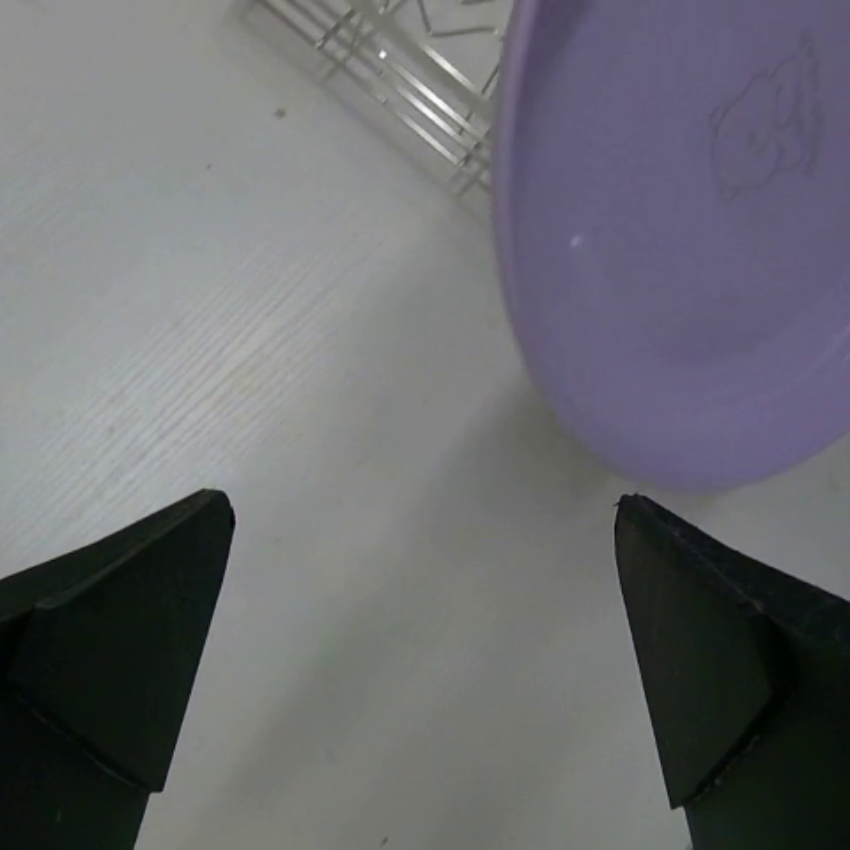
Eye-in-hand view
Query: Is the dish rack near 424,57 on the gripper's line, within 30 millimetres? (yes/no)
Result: no
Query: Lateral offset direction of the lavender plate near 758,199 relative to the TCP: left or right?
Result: right
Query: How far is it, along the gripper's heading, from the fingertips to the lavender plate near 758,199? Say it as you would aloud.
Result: ninety-six millimetres
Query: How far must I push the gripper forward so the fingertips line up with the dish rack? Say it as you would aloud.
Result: three hundred eighty millimetres
